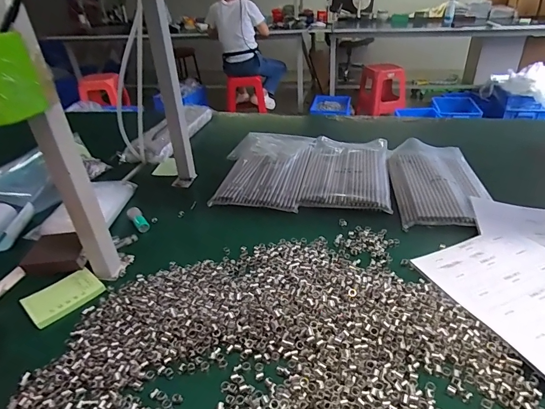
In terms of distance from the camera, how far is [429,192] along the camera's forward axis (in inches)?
29.57

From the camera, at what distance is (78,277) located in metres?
0.616

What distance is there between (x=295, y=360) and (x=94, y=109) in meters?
1.902

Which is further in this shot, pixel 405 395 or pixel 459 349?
pixel 459 349

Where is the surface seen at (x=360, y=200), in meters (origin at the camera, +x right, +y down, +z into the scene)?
(0.179, -0.008, 0.750)

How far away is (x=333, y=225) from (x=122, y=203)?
0.447m

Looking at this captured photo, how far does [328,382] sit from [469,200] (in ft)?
1.611

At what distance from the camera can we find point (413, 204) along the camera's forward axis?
72.2cm

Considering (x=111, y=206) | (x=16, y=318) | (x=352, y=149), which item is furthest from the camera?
(x=352, y=149)

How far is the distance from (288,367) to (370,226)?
1.079 feet

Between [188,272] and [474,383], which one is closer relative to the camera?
[474,383]

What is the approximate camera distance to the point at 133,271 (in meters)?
0.632

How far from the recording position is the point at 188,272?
0.595 meters

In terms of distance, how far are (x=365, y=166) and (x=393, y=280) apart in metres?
0.379

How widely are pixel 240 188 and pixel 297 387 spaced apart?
477 millimetres

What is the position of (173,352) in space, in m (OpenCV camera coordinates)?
(-0.123, 0.185, 0.471)

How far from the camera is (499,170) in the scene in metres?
1.164

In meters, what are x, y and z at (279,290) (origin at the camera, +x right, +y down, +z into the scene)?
(0.011, 0.127, 0.549)

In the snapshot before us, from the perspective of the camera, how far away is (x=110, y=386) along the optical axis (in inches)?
17.34

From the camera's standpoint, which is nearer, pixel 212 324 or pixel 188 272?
pixel 212 324

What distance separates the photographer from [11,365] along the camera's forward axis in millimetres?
502

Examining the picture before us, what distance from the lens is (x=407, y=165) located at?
2.810 feet

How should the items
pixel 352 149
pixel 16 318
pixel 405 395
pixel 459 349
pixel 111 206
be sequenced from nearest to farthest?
pixel 405 395 → pixel 459 349 → pixel 16 318 → pixel 111 206 → pixel 352 149
